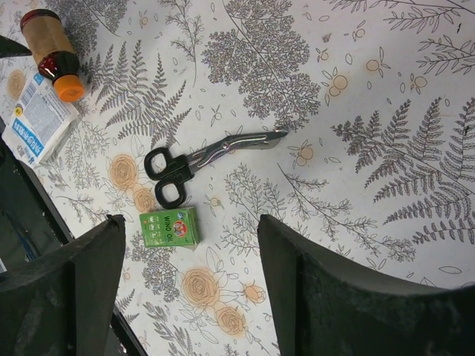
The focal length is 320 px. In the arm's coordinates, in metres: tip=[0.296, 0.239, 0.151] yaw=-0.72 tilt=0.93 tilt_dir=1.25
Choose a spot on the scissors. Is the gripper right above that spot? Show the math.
Scissors: pixel (179, 170)
Where the gripper would land: (272, 195)
Error right in the image ≈ -0.090 m
Error up in the image ≈ 0.022 m
Image right, in the arm's axes = (cos(yaw), sin(yaw)) = (cos(-0.72), sin(-0.72)) = (0.752, -0.659)
Image up, in the arm's axes = (-sin(yaw), cos(yaw)) = (0.659, 0.752)
Move = error right × image right + error up × image up = -0.090 × (0.752, -0.659) + 0.022 × (0.659, 0.752) = (-0.053, 0.076) m
Goal = tip + move = (0.296, 0.239) + (-0.053, 0.076) = (0.243, 0.315) m
Distance to move = √((-0.053)² + 0.076²) = 0.093 m
Lined up (within 0.02 m)? 0.093 ≥ 0.02, so no
